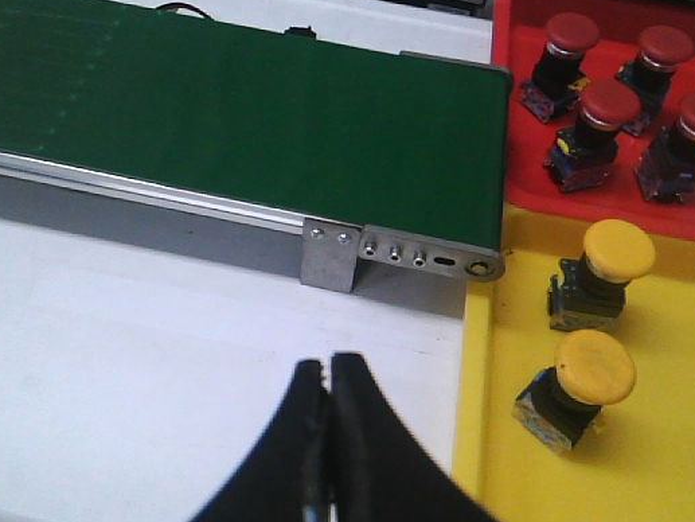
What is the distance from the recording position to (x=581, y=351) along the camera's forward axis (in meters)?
0.330

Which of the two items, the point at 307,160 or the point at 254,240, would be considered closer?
the point at 307,160

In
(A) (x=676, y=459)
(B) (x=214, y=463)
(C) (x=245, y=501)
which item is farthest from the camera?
(A) (x=676, y=459)

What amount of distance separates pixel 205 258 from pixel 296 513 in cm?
37.3

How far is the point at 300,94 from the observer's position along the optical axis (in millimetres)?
420

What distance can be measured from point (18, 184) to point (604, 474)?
41.0 cm

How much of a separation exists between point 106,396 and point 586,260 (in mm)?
279

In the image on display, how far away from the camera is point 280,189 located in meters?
0.378

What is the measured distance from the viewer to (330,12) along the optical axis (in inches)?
22.80

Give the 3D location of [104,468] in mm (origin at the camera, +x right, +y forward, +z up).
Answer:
(-129, 354, -109)

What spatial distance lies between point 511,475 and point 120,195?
0.884 feet

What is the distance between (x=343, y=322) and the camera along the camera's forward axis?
1.364 feet

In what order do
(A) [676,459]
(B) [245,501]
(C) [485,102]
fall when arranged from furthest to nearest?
1. (C) [485,102]
2. (A) [676,459]
3. (B) [245,501]

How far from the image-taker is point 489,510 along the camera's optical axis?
36.0cm

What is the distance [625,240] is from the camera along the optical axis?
0.370 metres

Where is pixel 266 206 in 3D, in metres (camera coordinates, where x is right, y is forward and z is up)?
(-0.046, 0.372, 0.031)

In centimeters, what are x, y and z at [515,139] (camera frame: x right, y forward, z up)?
(12.9, 51.2, 9.4)

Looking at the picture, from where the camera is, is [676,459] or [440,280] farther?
[440,280]

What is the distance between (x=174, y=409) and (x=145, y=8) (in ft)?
0.894

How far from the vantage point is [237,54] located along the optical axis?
0.434 meters

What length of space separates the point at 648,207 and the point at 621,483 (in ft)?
0.664

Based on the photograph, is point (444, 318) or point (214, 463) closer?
point (214, 463)

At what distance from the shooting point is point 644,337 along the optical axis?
427 millimetres
